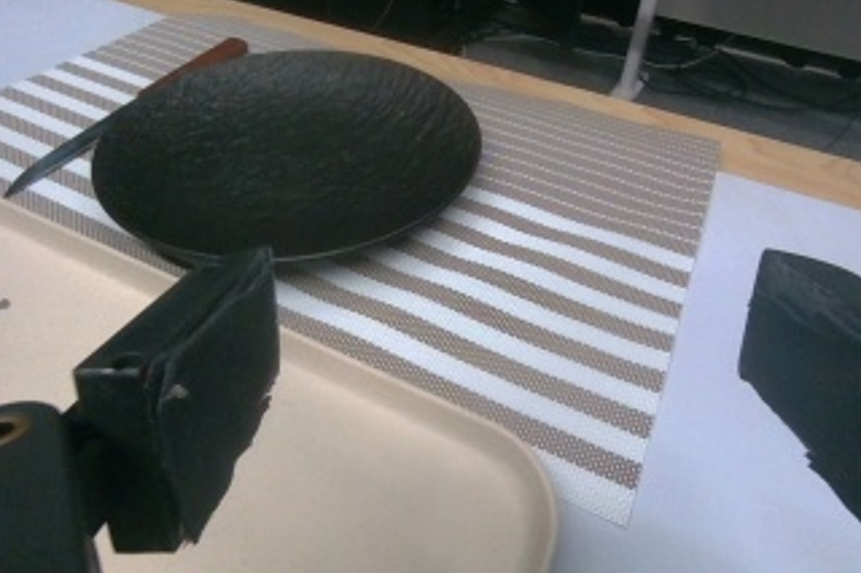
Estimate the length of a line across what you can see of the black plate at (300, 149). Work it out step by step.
True size ≈ 20.1 cm
Edge pixels: (95, 156), (477, 156)
Apparent size = 477 - 95 = 382 px
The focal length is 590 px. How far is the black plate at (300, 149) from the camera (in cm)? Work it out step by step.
Distance from the camera = focal length * true size / apparent size = 590 * 20.1 / 382 = 31.0 cm
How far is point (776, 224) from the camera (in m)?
0.325
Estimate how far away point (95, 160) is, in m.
0.301
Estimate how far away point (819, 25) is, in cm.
139.6
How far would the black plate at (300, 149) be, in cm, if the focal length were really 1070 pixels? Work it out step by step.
Distance from the camera = focal length * true size / apparent size = 1070 * 20.1 / 382 = 56.3 cm
